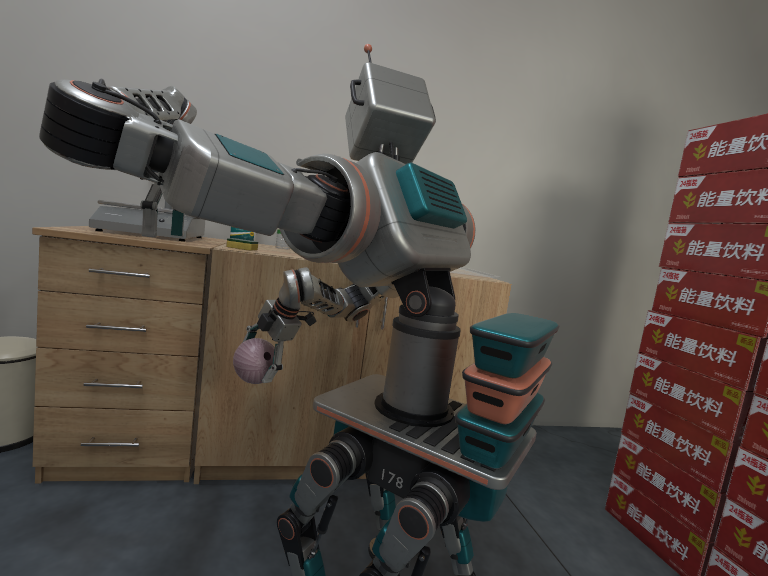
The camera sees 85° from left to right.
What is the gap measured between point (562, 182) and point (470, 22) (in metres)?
0.914

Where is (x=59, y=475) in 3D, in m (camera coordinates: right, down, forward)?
(-1.097, 0.634, 1.406)

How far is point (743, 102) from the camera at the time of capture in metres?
2.386

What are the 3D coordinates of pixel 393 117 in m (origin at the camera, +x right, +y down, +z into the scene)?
(0.022, -0.394, 0.960)

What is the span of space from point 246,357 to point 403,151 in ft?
2.168

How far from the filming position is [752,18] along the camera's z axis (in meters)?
2.313

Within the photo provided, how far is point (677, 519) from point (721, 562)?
153mm

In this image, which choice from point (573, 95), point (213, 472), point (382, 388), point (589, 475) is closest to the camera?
point (382, 388)

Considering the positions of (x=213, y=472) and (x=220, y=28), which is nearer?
(x=213, y=472)

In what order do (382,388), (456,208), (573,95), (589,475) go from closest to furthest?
(456,208)
(382,388)
(589,475)
(573,95)

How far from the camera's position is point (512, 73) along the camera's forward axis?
2.059m

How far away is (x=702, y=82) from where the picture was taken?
2.306 metres

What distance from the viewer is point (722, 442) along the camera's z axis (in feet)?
4.218

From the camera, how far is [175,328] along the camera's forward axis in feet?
4.543

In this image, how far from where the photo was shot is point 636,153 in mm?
2284

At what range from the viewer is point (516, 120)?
2.101m

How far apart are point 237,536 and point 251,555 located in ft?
0.301

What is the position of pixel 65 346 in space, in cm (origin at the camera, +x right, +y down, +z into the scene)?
(-101.1, 18.6, 132.0)

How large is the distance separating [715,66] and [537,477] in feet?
7.933

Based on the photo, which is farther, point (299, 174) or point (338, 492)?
point (338, 492)

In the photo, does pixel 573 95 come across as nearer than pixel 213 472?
No

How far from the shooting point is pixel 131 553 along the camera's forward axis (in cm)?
116.2

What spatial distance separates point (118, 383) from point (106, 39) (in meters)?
1.365
